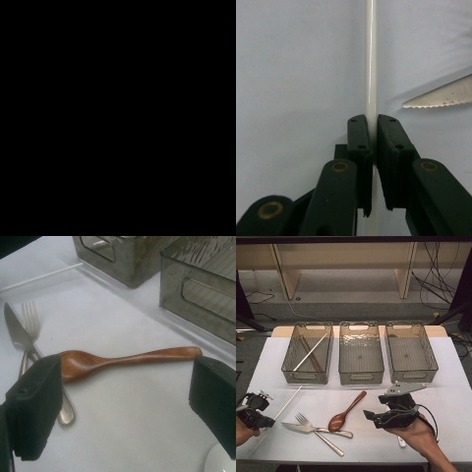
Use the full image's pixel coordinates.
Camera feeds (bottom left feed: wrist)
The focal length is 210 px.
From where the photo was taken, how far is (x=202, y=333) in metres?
0.263

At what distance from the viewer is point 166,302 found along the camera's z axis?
27.9 centimetres

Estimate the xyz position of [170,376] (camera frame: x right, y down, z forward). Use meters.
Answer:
(0.057, 0.025, 0.236)

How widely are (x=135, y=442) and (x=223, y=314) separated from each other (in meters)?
0.189

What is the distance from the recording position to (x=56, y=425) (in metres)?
0.218

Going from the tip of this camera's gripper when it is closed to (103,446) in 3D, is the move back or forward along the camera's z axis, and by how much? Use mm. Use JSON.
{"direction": "forward", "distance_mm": 90}

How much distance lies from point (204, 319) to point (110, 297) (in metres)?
0.137

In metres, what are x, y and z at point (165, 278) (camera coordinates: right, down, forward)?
(0.055, -0.088, 0.253)

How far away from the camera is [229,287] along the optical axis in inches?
7.86

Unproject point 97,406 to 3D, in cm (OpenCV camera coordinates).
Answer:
(-2.3, 5.6, 22.6)

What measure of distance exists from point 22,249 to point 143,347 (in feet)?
1.155

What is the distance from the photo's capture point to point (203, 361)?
92 millimetres

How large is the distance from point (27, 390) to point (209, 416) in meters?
0.071

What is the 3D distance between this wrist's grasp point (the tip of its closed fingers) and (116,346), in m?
0.155

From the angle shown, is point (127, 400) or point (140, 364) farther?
point (140, 364)

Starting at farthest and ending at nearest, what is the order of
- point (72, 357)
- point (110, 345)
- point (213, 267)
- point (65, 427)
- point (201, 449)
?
point (213, 267) > point (110, 345) > point (72, 357) > point (65, 427) > point (201, 449)

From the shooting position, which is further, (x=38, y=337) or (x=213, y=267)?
(x=213, y=267)

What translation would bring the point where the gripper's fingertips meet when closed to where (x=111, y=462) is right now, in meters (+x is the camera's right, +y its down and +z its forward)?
(-0.009, 0.093, 0.082)

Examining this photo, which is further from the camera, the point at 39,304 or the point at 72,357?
the point at 39,304

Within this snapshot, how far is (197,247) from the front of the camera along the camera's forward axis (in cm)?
28.8

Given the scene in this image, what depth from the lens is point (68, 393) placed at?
0.237 metres

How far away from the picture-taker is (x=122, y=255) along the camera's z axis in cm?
28.5

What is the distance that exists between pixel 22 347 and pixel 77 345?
7.8 centimetres

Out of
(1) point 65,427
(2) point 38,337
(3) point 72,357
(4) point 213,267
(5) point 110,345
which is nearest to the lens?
(1) point 65,427

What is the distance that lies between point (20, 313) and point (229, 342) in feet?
0.958

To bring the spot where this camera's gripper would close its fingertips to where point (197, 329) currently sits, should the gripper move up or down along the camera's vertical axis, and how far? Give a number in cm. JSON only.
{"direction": "up", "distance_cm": 3.6}

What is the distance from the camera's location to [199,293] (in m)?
0.298
